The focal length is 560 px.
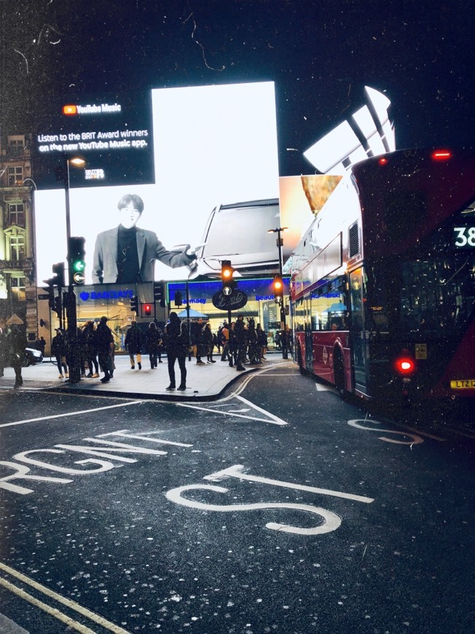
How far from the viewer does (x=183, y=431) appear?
8086mm

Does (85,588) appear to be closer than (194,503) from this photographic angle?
Yes

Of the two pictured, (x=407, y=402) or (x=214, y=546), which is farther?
(x=407, y=402)

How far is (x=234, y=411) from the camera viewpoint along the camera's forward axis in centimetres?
995

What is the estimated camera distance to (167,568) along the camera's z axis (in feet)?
11.1

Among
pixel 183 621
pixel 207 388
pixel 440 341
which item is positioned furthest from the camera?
pixel 207 388

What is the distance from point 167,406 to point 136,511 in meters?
6.58

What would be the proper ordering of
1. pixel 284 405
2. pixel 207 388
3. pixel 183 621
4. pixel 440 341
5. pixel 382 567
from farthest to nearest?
pixel 207 388 → pixel 284 405 → pixel 440 341 → pixel 382 567 → pixel 183 621

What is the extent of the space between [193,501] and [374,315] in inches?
168

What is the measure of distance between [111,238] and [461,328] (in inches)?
1460

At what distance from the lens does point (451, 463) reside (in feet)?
18.7

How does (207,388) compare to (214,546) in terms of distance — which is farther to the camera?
(207,388)

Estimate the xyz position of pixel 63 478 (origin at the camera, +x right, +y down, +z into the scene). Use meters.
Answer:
(-1.73, 1.61, 5.61)

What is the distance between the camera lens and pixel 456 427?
307 inches

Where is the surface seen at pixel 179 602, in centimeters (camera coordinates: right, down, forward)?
(-30, 148, 293)

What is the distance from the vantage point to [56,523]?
428cm

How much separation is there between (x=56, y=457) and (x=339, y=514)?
3.76 meters

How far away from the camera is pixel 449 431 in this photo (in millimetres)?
7531

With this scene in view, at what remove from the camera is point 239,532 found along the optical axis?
394 cm

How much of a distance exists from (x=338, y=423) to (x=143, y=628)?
5968mm

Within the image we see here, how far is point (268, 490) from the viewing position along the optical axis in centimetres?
493

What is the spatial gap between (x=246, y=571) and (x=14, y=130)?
5461 centimetres

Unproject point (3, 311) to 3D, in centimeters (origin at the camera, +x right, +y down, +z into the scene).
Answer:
(-2012, -47, 4831)
